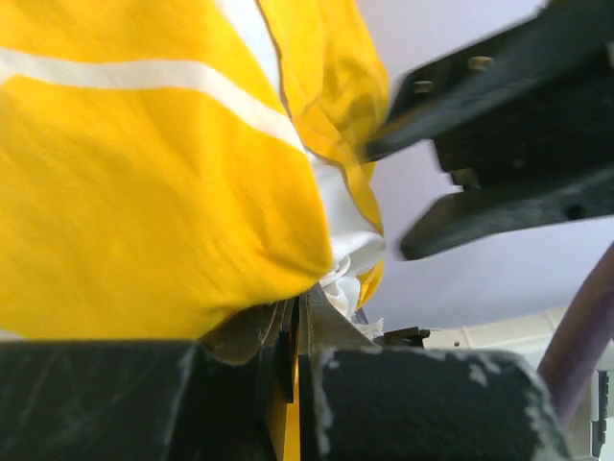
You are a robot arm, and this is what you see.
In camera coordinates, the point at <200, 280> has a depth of 9.8 cm.
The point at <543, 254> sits 66.5 cm from the camera.
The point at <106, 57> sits 10.0 cm from the camera.
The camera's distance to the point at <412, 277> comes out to 73.1 cm.
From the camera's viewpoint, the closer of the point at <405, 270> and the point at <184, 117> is the point at <184, 117>.
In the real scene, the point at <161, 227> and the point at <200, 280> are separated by 1.8 cm, point to point.
